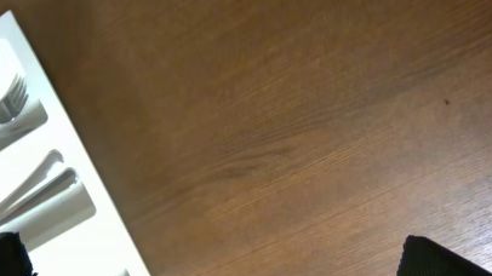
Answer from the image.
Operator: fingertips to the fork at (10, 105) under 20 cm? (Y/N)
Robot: N
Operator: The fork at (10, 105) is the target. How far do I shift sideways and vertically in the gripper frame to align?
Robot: left 22.3 cm; down 10.5 cm
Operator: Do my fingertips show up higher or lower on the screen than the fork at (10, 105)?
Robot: lower
